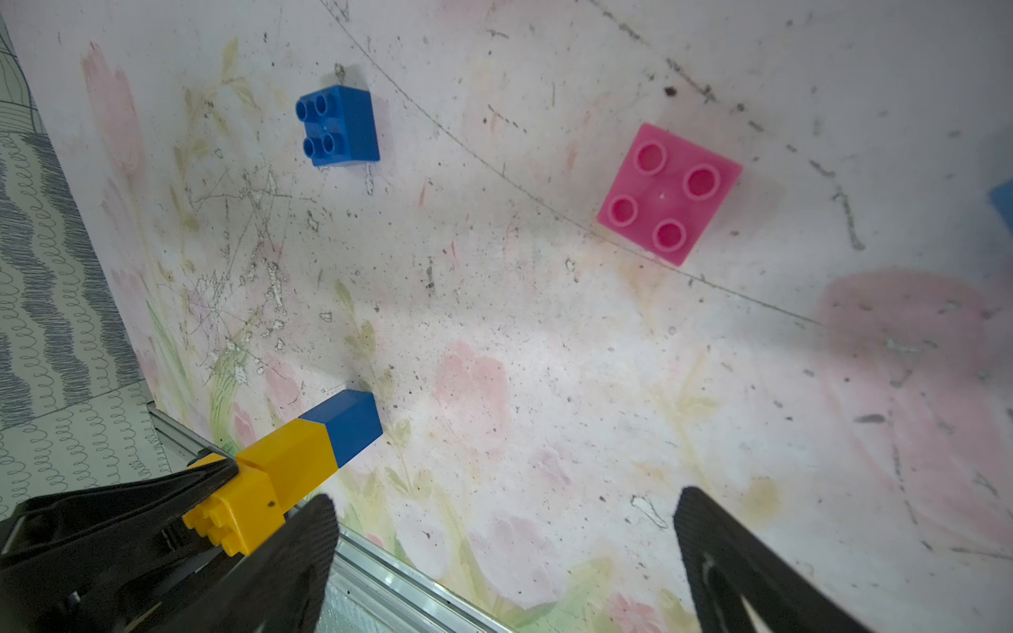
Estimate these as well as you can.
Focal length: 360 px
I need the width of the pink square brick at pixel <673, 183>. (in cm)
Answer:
3.1 cm.
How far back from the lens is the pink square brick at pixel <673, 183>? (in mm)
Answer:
110 mm.
